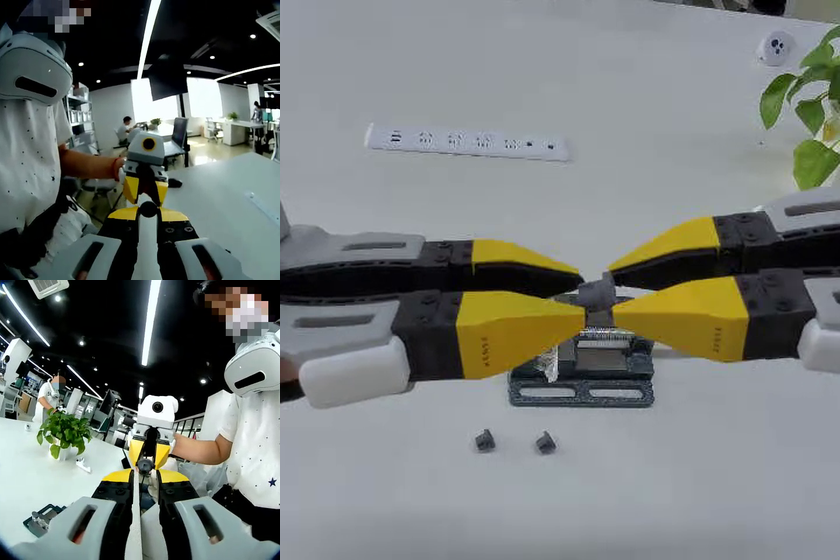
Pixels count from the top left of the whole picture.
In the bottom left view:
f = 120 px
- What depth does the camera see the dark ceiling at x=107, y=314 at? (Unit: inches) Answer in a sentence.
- The distance from the camera to the dark ceiling at x=107, y=314 is 60.8 inches.
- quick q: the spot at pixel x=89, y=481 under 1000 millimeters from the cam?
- yes
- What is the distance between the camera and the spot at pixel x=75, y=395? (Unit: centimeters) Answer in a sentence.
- The range from the camera to the spot at pixel x=75, y=395 is 485.3 centimeters.
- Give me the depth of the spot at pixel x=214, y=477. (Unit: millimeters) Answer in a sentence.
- From the lens, the spot at pixel x=214, y=477 is about 1348 millimeters away.
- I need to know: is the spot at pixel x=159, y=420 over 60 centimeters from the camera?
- no
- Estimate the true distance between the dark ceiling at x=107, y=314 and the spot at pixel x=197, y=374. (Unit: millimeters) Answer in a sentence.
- In the real scene, the dark ceiling at x=107, y=314 and the spot at pixel x=197, y=374 are separated by 2337 millimeters, point to point.
